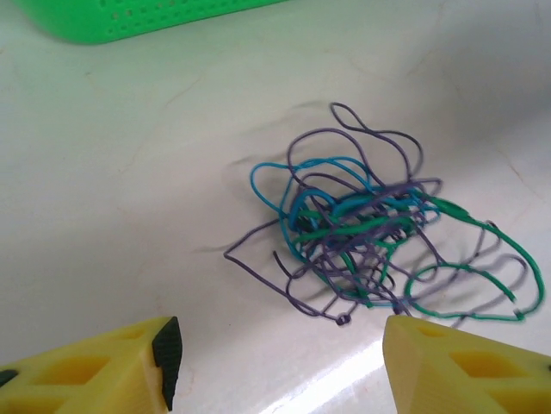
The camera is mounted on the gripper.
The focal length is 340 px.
Which is more close to camera, the spot at pixel (200, 163) or the spot at pixel (380, 109)? The spot at pixel (200, 163)
As seen in the photo, which lies farther from the camera: the spot at pixel (250, 242) or the spot at pixel (448, 15)? The spot at pixel (448, 15)
Tell me how far into the scene the spot at pixel (254, 361) sits, measured from the camera. No need to be exact. Spell it out. Seven inches
